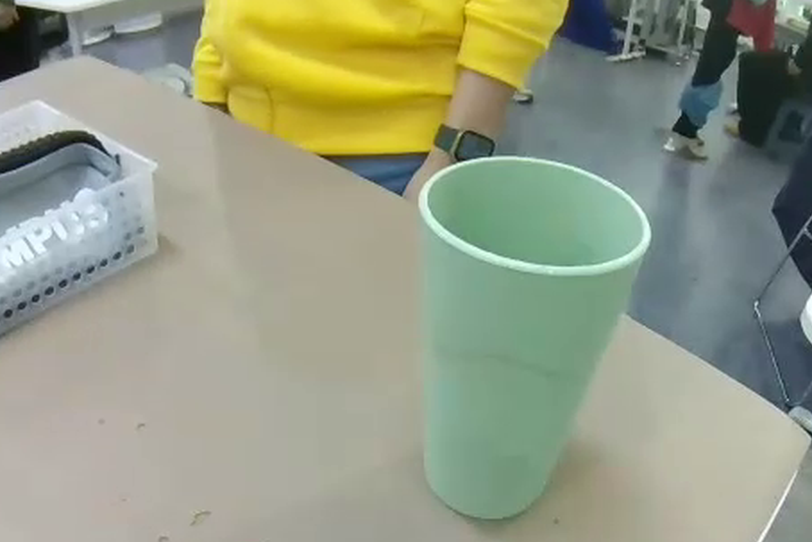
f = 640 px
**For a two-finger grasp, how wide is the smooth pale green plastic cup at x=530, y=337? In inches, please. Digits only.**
3.0

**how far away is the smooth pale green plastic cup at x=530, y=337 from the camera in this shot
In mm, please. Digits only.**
230

